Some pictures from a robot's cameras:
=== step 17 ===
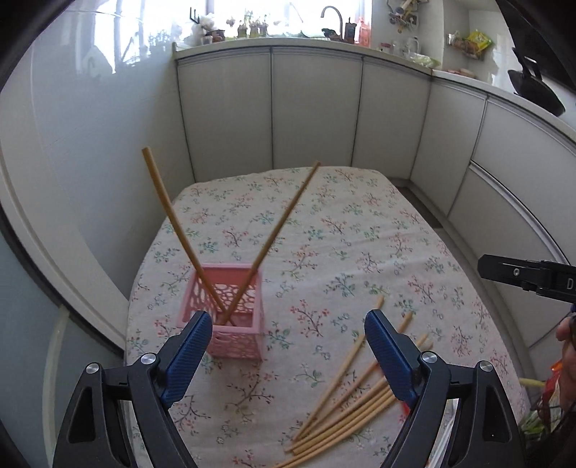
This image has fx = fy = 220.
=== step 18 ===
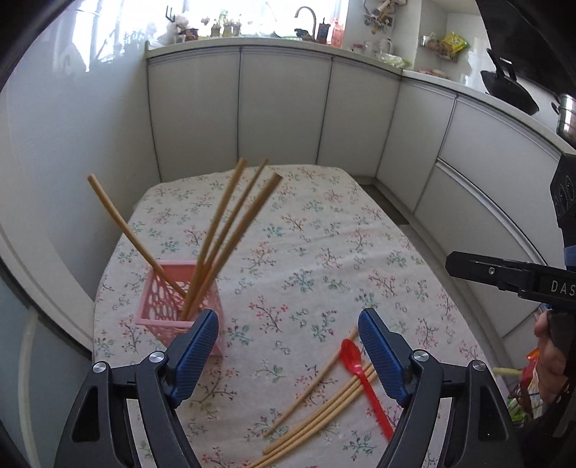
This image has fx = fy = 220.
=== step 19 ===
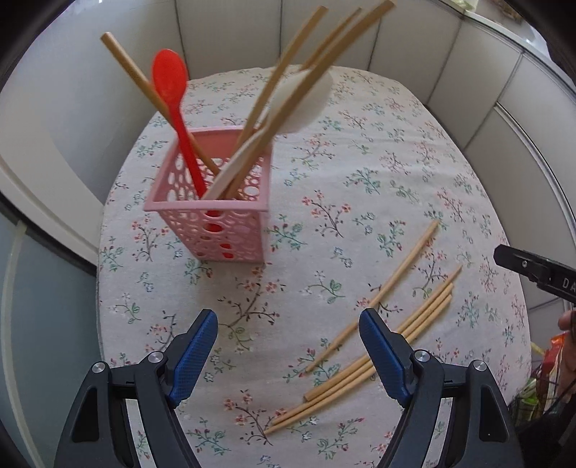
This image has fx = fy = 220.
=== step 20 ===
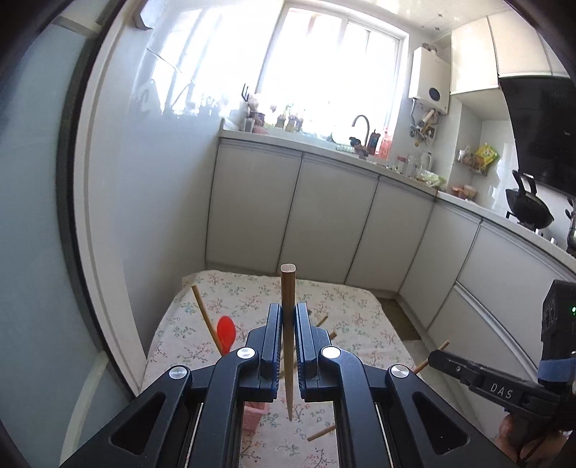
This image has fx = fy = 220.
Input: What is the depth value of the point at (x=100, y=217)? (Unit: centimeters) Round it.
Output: I'd say 17 centimeters.
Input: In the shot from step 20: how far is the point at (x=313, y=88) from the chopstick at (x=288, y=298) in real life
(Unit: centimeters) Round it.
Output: It comes to 180 centimeters.
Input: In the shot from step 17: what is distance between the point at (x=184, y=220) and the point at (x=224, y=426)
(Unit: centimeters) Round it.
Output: Somewhere around 40 centimeters.
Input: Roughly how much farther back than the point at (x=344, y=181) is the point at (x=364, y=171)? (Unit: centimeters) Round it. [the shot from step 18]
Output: 59 centimeters.
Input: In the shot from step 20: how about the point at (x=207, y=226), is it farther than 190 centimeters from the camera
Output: No.
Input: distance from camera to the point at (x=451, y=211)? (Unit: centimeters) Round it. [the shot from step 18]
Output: 74 centimeters.
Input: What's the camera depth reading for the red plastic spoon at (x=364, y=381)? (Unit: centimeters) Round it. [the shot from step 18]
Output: 23 centimeters from the camera.
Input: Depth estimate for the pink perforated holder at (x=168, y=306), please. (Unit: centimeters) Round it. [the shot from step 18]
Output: It's 24 centimeters away.
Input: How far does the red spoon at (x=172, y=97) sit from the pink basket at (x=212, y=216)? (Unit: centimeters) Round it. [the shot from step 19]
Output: Somewhere around 10 centimeters.
